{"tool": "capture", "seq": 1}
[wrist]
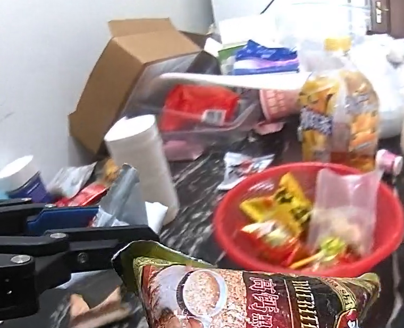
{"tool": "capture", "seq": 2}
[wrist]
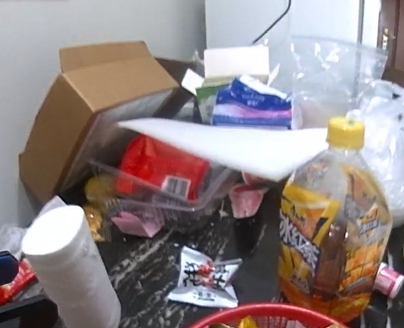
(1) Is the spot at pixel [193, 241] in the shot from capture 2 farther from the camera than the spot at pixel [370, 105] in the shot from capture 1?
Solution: yes
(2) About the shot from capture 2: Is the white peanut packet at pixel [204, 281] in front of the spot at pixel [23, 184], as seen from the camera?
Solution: yes
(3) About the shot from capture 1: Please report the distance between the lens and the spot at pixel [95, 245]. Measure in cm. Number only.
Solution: 12.2
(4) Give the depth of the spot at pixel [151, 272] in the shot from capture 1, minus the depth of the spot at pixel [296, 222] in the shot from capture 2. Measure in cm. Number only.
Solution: -17.4
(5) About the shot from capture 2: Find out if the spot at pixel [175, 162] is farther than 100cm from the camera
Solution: no
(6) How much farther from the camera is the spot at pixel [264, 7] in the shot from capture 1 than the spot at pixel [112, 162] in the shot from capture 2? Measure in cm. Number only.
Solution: 44.3
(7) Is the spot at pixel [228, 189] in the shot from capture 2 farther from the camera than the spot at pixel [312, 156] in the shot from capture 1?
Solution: yes
